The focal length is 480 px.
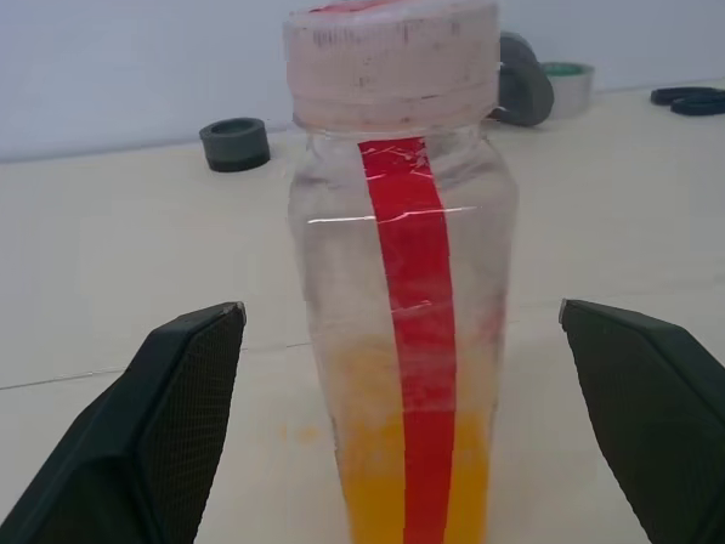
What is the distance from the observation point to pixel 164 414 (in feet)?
0.208

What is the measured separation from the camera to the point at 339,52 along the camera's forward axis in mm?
74

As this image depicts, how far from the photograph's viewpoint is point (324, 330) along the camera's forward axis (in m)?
0.093

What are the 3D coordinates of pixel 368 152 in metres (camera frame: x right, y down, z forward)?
(0.001, -0.021, 0.083)

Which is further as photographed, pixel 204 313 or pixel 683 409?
pixel 204 313

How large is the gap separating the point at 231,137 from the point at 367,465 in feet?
1.315

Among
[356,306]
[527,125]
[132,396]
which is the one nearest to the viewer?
[132,396]

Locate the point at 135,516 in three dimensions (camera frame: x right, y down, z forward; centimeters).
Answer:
(-2.9, 3.1, 6.0)

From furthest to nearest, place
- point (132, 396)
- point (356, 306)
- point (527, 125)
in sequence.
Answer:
point (527, 125) → point (356, 306) → point (132, 396)

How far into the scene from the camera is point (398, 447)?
10.6 cm

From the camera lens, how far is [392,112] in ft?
0.264

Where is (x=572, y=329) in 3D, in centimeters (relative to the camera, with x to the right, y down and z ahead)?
(4.3, 1.2, 9.8)

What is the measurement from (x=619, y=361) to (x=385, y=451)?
53 mm

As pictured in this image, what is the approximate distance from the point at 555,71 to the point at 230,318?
54.0 centimetres

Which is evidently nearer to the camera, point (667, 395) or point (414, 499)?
point (667, 395)

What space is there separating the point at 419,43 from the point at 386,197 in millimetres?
24

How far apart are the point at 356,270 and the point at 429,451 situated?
0.049 m

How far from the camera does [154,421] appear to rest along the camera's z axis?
61 millimetres

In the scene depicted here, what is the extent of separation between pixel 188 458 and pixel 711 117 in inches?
23.50

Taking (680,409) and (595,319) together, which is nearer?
(680,409)

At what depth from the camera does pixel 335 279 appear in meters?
0.085

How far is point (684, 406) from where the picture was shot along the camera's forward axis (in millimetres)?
64

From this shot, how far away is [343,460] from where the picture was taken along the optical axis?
0.379ft
